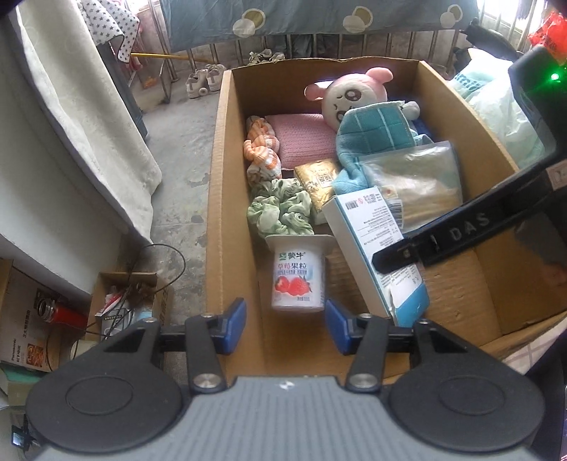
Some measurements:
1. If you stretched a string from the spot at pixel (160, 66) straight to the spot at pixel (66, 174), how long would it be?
About 1111 millimeters, straight-line.
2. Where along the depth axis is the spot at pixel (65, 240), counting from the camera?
Looks like 496 millimeters.
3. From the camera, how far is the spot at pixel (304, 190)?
It's 255 millimeters away.
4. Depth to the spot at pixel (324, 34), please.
Roughly 1089 millimeters.
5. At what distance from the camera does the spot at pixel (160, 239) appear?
759 millimeters or so.
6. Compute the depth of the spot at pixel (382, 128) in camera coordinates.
The depth is 246 millimeters.
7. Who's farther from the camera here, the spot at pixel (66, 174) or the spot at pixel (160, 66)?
The spot at pixel (160, 66) sits farther back.
